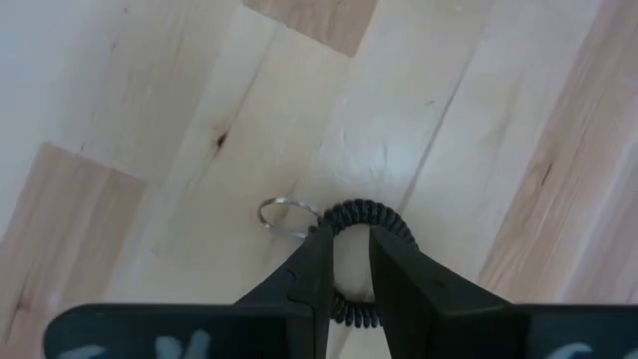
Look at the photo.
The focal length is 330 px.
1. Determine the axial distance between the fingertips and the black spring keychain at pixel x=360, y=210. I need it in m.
Roughly 0.016 m.
